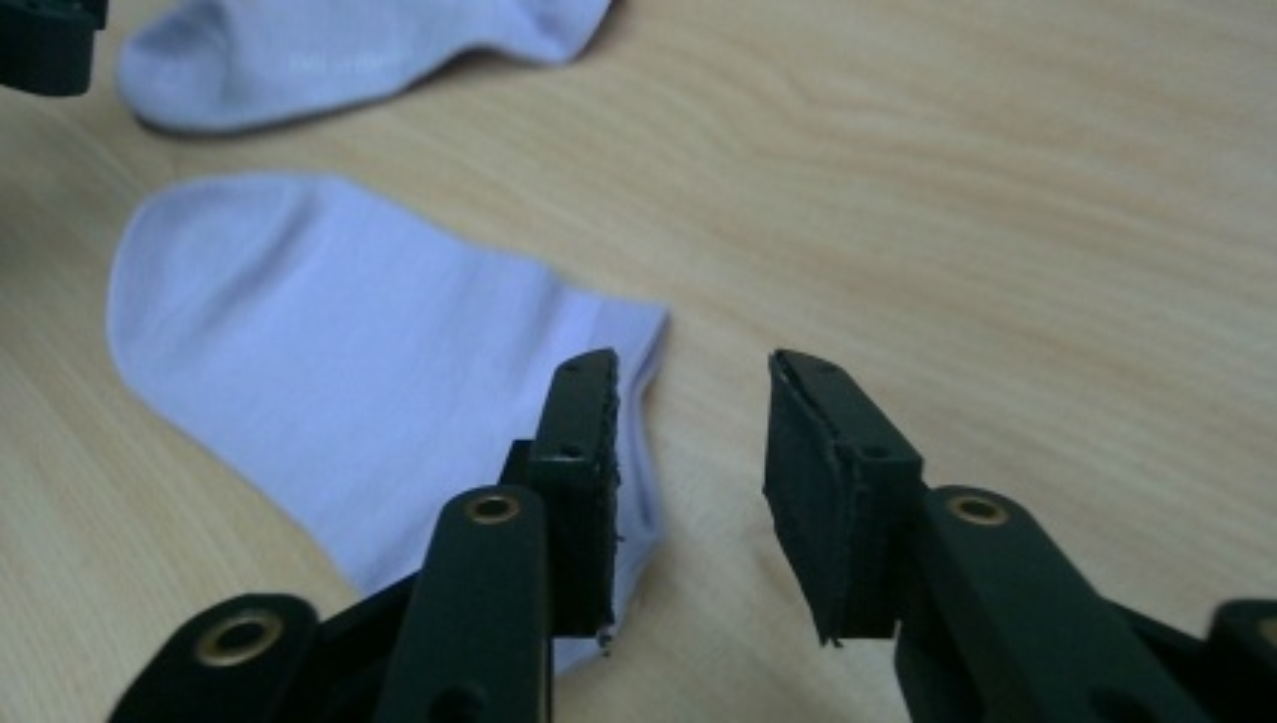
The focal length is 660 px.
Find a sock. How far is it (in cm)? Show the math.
Pixel: (344, 341)
Opposite edges: (325, 549), (450, 239)
Span in pixels = sqrt((450 - 325)^2 + (549 - 239)^2) = 334 px
Actual span ≈ 8.7 cm
Depth = focal length * actual span / span in pixels = 660 * 8.7 / 334 = 17.2 cm
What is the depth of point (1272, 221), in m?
0.153
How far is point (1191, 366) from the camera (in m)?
0.139
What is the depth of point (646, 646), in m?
0.127
